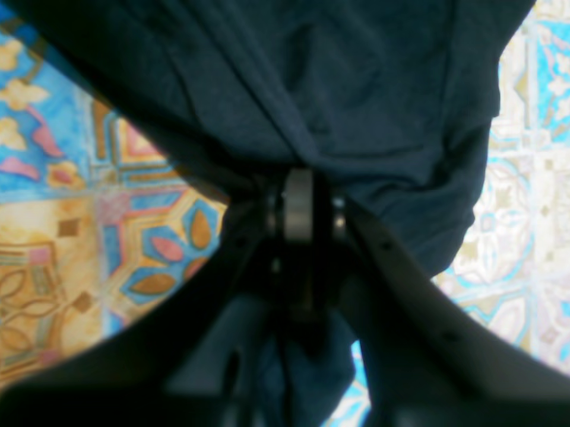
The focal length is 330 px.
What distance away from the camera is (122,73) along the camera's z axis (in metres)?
0.129

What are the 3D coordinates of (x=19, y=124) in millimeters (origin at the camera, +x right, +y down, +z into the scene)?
(-107, -36, 139)

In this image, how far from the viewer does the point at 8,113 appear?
138mm

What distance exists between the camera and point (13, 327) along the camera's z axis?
14.3 cm

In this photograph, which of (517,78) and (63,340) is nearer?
(63,340)

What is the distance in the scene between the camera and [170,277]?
156 millimetres

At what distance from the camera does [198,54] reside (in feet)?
0.429

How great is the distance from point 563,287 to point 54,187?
0.324 metres

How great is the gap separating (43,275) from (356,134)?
0.151 m

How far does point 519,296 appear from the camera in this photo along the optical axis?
216 mm

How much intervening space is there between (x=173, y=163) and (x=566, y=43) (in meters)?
0.280

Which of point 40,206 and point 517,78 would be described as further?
point 517,78

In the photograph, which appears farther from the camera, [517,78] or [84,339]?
[517,78]

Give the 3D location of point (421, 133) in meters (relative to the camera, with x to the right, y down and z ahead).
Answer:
(0.070, -0.041, 0.162)

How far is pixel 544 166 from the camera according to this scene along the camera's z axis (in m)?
0.217

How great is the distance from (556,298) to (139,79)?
29.8 centimetres

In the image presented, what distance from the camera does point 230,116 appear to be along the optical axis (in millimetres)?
134

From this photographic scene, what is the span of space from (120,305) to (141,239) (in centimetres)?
3.1

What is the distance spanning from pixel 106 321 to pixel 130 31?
0.122 metres

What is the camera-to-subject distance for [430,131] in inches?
6.40

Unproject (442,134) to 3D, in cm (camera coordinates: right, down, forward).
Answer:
(8.3, -4.1, 16.4)
